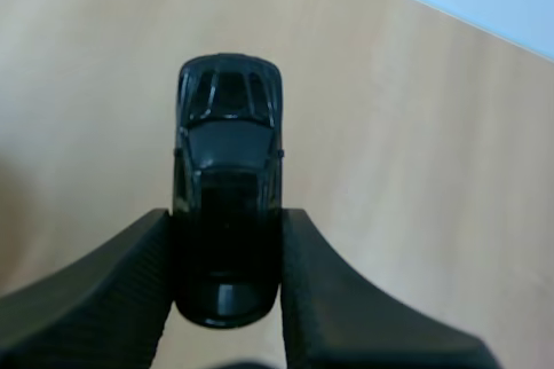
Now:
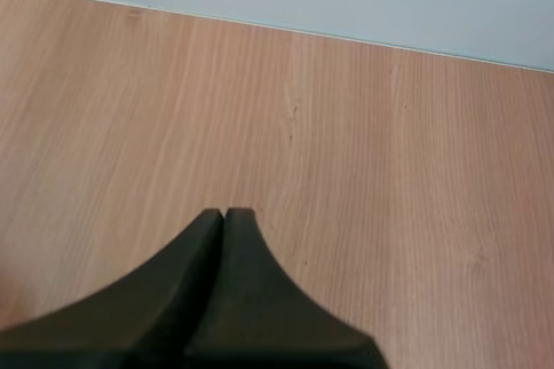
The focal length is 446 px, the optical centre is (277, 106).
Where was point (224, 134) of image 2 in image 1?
[308, 88]
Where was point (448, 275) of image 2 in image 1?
[512, 290]
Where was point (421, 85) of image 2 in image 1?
[517, 84]
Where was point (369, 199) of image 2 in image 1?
[447, 194]
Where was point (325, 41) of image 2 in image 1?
[427, 11]
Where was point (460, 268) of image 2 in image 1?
[525, 286]
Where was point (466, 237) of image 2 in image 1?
[535, 255]
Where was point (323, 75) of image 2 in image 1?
[419, 47]
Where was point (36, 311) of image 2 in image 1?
[82, 239]
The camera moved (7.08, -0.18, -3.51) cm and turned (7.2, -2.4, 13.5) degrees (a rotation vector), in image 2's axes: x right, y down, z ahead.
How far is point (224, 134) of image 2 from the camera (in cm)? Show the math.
In image 1: (308, 88)
Lens distortion: small
Without the rotation = (308, 88) rotated by (-7.2, 2.4, -13.5) degrees = (328, 135)
Disparity in x = 328 − 224 = 104 px
Pixels from centre = 328 − 277 = 51 px
Depth = (focal length × move right − pixels from centre × move ahead) / disparity = (446 × 7.08 − 51 × (-3.51)) / 104 = (3157.68 − (-179.01)) / 104 = 3336.69 / 104 = 32.1 cm
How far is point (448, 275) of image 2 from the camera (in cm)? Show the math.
In image 1: (512, 290)
Lens distortion: small
Without the rotation = (512, 290) rotated by (-7.2, 2.4, -13.5) degrees = (597, 296)
Disparity in x = 597 − 448 = 149 px
Pixels from centre = 597 − 277 = 320 px
Depth = (focal length × move right − pixels from centre × move ahead) / disparity = (446 × 7.08 − 320 × (-3.51)) / 149 = (3157.68 − (-1123.2)) / 149 = 4280.88 / 149 = 28.7 cm
